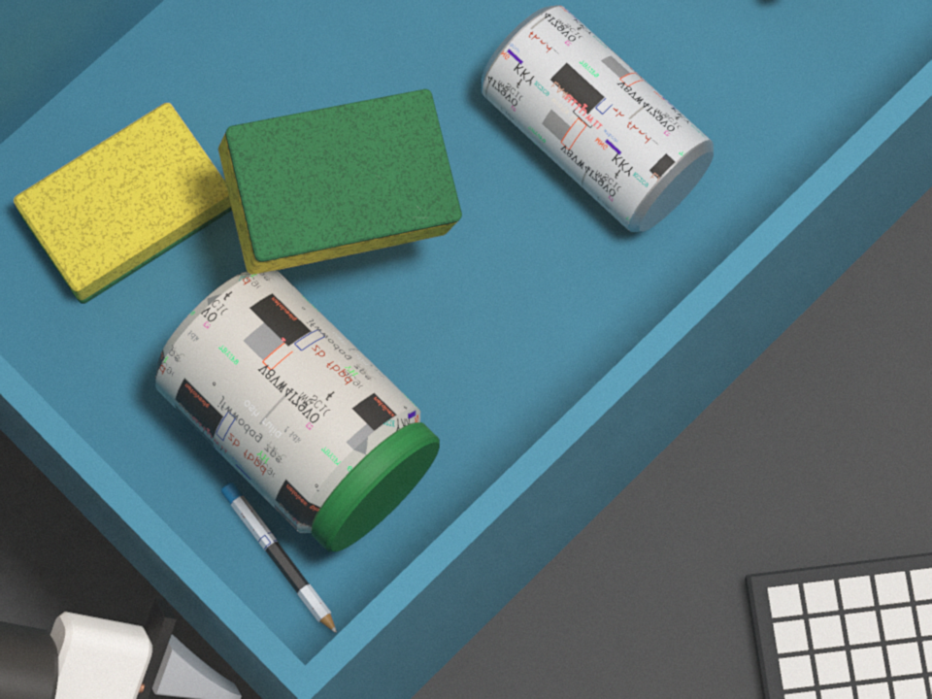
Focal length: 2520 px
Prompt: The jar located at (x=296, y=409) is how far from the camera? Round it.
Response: 1.3 m

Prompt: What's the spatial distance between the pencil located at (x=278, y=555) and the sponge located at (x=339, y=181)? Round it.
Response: 0.2 m

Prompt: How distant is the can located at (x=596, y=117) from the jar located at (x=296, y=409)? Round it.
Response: 0.2 m

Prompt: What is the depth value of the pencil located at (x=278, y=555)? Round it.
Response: 1.3 m

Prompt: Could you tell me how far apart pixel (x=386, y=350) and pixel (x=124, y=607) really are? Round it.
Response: 0.2 m

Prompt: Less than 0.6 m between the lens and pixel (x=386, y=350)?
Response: no

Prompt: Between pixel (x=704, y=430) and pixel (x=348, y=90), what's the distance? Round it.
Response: 0.3 m

